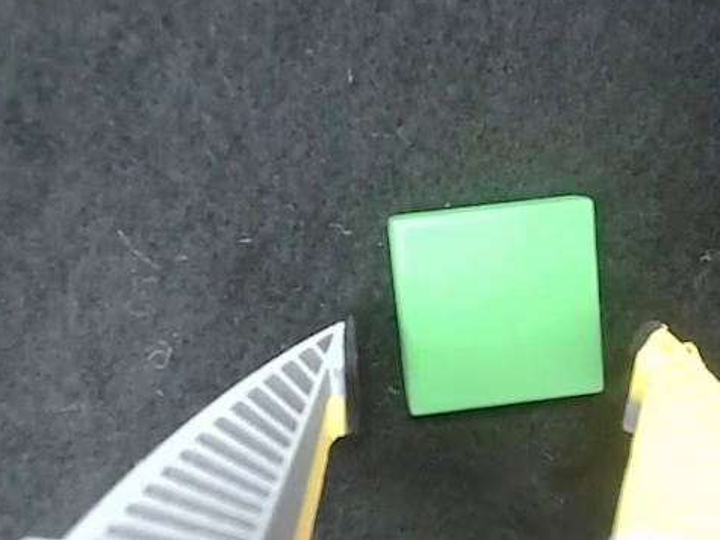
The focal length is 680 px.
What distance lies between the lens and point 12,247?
134 millimetres

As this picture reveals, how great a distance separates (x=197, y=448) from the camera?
0.324 ft

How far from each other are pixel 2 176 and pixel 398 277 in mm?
76

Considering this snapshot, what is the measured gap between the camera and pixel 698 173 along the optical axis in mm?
132

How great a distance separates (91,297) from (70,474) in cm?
3.5

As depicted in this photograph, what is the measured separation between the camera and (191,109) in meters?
0.13

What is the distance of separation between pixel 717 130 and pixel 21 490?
154 mm

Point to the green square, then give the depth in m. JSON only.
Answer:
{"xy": [492, 297], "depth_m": 0.125}

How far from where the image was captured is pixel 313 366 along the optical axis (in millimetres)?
117

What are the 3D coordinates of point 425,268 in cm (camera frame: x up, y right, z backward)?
(0.0, 1.2, -12.5)

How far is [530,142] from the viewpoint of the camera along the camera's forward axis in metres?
0.13

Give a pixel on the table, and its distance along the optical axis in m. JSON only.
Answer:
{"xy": [148, 115], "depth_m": 0.131}

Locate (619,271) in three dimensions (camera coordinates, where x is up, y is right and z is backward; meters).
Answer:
(0.000, 0.052, -0.135)

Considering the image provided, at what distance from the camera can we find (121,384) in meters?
0.14

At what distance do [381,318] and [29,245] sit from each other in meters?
0.07

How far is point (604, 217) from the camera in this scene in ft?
0.44
